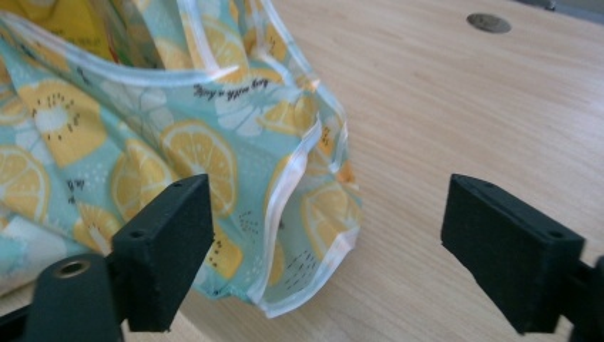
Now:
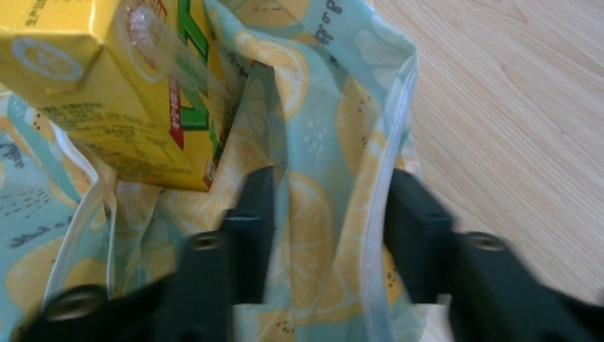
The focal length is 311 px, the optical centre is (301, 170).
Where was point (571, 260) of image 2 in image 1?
[391, 121]
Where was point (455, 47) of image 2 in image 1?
[303, 36]
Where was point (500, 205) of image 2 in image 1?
[345, 104]
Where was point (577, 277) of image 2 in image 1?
[396, 128]
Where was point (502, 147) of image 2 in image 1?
[341, 77]
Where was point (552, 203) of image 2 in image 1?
[375, 97]
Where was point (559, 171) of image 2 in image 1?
[377, 82]
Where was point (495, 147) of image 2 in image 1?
[336, 78]
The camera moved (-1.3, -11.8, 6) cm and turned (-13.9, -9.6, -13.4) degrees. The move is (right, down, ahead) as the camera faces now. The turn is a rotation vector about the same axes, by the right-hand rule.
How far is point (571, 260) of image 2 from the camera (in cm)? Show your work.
In image 1: (391, 121)
Lens distortion: small
Corrected for the turn = (391, 121) rotated by (13.9, 9.6, 13.4) degrees = (479, 66)
Shift in y = 66 - 260 = -194 px
Pixels from centre = 66 - 170 = -104 px
Depth = (focal length * move down - pixels from centre * move ahead) / shift = (311 * (-11.8) - (-104) * 6) / (-194) = (-3669.8 - (-624)) / (-194) = -3045.8 / (-194) = 15.7 cm
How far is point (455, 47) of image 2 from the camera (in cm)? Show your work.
In image 1: (303, 36)
Lens distortion: small
Corrected for the turn = (303, 36) rotated by (13.9, 9.6, 13.4) degrees = (407, -59)
Shift in y = -59 - 47 = -106 px
Pixels from centre = -59 - 170 = -229 px
Depth = (focal length * move down - pixels from centre * move ahead) / shift = (311 * (-11.8) - (-229) * 6) / (-106) = (-3669.8 - (-1374)) / (-106) = -2295.8 / (-106) = 21.7 cm
